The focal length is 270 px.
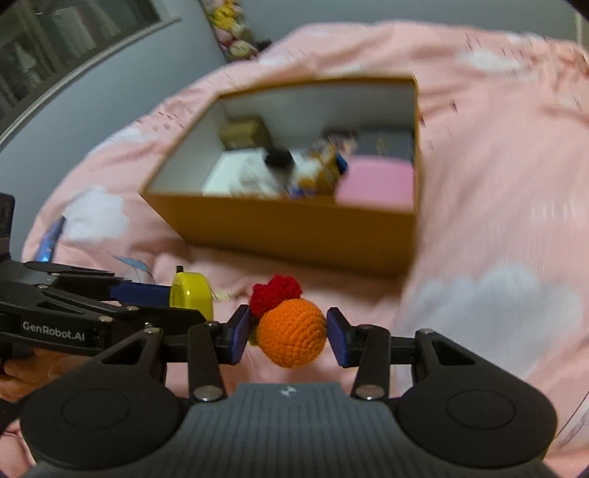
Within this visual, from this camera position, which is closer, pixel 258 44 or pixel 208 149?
pixel 208 149

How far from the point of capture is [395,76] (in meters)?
0.264

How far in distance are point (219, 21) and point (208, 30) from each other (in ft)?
0.420

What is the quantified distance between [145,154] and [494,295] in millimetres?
513

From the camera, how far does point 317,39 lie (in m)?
0.741

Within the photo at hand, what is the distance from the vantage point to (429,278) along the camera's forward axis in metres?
0.199

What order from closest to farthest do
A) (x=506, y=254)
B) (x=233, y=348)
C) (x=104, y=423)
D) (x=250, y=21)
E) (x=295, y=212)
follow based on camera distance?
(x=104, y=423)
(x=233, y=348)
(x=506, y=254)
(x=295, y=212)
(x=250, y=21)

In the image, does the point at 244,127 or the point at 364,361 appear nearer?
the point at 364,361

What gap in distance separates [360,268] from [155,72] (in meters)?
1.686

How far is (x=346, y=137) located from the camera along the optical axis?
1.156ft

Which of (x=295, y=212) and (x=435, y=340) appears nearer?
(x=435, y=340)

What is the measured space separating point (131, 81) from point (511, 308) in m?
1.724

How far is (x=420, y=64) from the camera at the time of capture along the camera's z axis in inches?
15.69

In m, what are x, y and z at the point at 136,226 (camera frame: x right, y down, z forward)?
(-0.196, -0.030, 0.315)

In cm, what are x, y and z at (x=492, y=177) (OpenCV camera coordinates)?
(17.5, -6.2, 18.5)

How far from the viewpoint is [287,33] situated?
1.539 metres

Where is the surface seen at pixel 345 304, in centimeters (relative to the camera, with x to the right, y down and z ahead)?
(5.3, 5.2, 25.8)

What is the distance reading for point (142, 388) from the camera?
0.169ft

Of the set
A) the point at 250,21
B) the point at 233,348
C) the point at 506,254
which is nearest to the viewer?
the point at 233,348

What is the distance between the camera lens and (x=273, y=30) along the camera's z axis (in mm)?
1539

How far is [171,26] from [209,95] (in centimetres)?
135.9

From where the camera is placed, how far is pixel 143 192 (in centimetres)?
28.0

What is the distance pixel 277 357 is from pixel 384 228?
136mm
